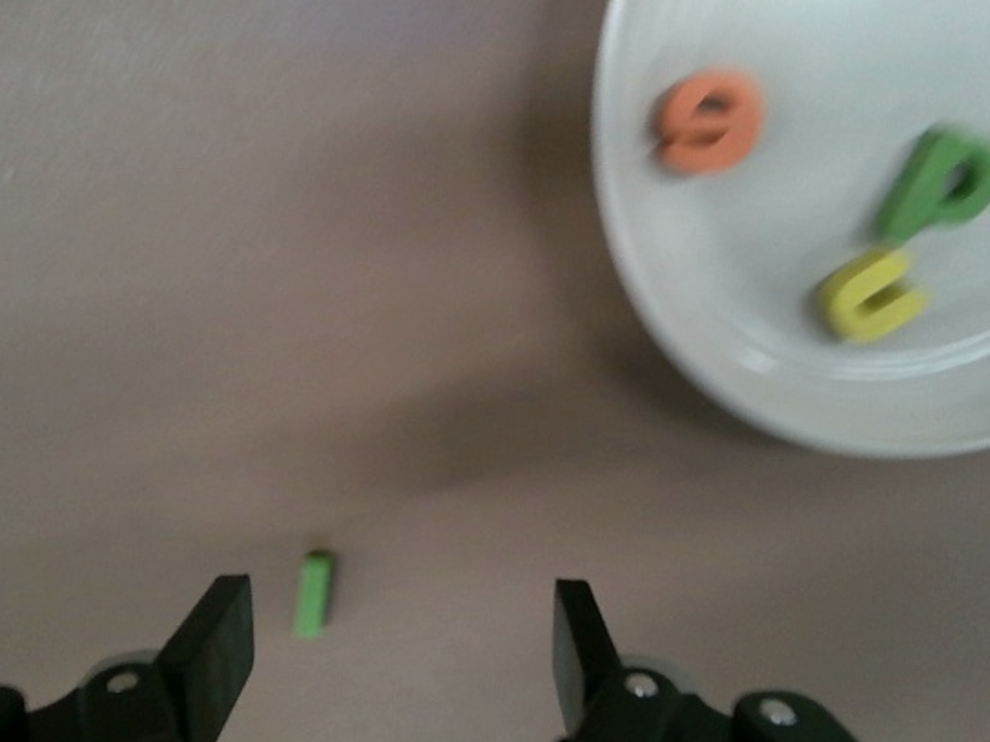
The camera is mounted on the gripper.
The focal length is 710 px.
Does the green bar at (x=316, y=577) appear on the left or right relative to the tool tip? -> Easy: left.
How much more forward travel do the fingers need to be level with the green bar at (x=316, y=577)? -> About 6.9 centimetres.
